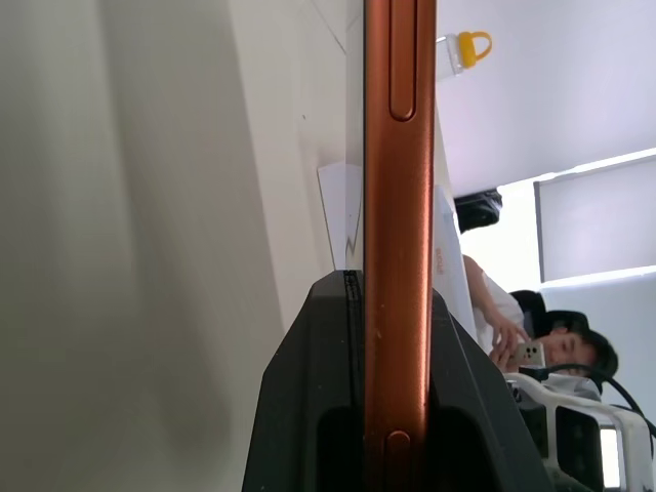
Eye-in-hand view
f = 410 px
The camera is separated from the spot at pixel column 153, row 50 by 12.2 cm.
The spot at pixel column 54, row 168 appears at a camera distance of 8.7 cm.
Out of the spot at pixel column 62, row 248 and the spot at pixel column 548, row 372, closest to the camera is the spot at pixel column 62, row 248.
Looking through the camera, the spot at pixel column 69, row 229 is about 8.8 cm away.
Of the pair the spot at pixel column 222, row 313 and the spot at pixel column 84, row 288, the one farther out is the spot at pixel column 222, row 313.
